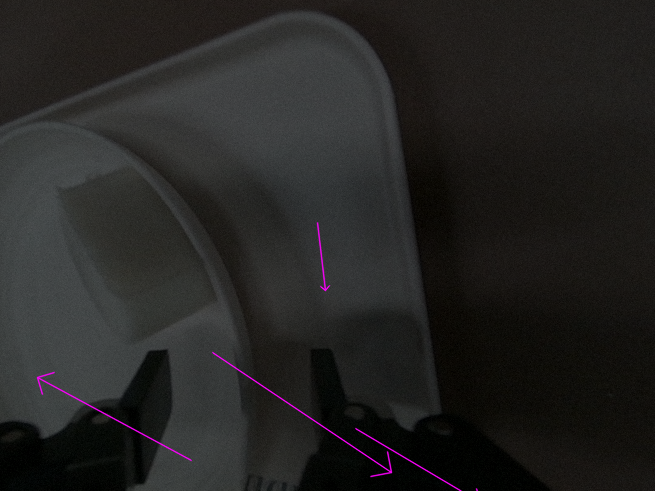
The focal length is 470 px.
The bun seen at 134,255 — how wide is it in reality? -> 41 mm
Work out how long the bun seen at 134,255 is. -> 64 mm
